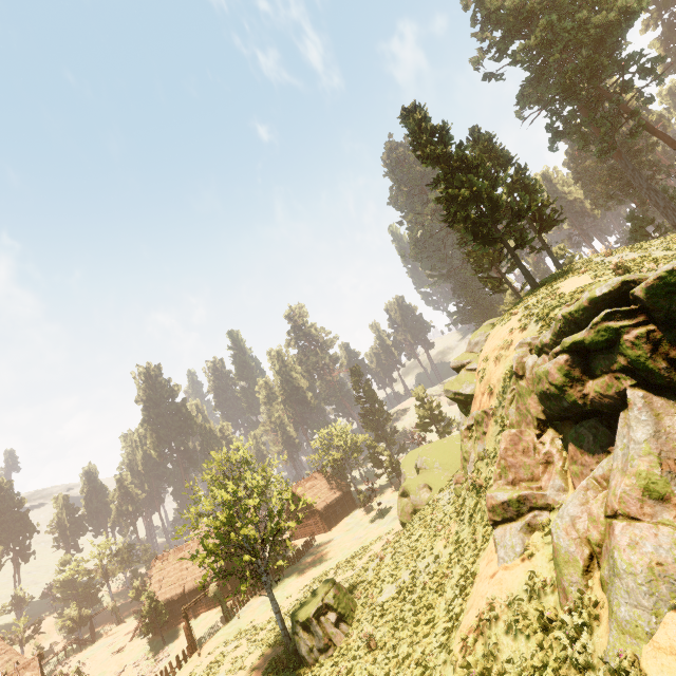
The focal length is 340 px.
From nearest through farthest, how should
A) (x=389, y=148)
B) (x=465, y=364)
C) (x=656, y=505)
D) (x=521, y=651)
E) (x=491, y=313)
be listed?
1. (x=656, y=505)
2. (x=521, y=651)
3. (x=465, y=364)
4. (x=491, y=313)
5. (x=389, y=148)

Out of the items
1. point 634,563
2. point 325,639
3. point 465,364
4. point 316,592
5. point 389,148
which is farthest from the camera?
point 389,148

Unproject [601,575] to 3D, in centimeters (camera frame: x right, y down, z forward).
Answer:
(558, 502, 716)

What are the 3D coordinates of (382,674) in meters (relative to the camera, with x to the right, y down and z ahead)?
(1.68, 12.60, 12.66)

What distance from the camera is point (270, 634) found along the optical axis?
25.3 m

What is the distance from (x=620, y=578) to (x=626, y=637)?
0.90 meters

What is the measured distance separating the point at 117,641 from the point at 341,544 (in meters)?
35.2

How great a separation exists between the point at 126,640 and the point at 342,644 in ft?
159

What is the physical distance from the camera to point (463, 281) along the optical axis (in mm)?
72688

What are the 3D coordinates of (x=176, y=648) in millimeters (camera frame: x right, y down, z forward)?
(-18080, 34796, 37938)

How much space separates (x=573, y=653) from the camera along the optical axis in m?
6.75

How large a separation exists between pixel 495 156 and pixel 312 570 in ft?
146

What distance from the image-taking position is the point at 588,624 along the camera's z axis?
6.77m

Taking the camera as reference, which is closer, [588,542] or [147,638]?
[588,542]

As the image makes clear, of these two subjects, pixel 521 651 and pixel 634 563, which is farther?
pixel 521 651

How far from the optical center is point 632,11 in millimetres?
31125

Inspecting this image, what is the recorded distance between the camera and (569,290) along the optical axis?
16859 mm

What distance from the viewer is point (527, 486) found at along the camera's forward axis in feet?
39.8

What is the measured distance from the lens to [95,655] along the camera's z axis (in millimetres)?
45688

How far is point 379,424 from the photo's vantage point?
72.4m

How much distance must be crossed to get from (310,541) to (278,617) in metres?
29.8

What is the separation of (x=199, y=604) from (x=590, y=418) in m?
50.9

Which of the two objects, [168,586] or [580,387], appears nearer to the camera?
[580,387]
